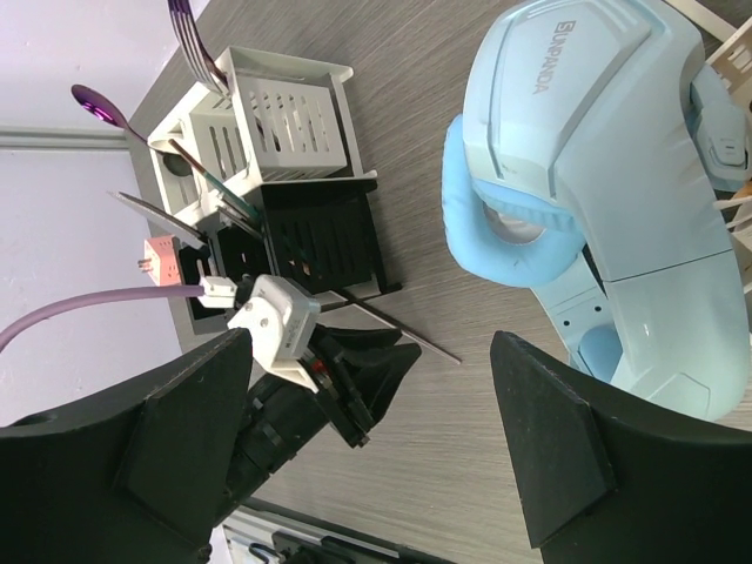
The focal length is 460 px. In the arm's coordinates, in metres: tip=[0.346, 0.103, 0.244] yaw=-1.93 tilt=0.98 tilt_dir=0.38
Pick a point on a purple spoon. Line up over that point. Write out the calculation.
Purple spoon: pixel (89, 99)
Where the gripper would land: (616, 258)
Offset right in the image ≈ -0.416 m
Offset up in the image ≈ 0.125 m
Image right, in the arm's axes = (cos(yaw), sin(yaw)) = (cos(-1.93), sin(-1.93)) = (-0.352, -0.936)
Image up, in the arm's axes = (-sin(yaw), cos(yaw)) = (0.936, -0.352)
Move = offset right × image right + offset up × image up = -0.416 × (-0.352, -0.936) + 0.125 × (0.936, -0.352) = (0.263, 0.345) m
Target = tip + move = (0.346, 0.103) + (0.263, 0.345) = (0.609, 0.448) m
Distance to move = √(0.263² + 0.345²) = 0.434 m
Lined up before the move (within 0.02 m)? 0.434 ≥ 0.02, so no
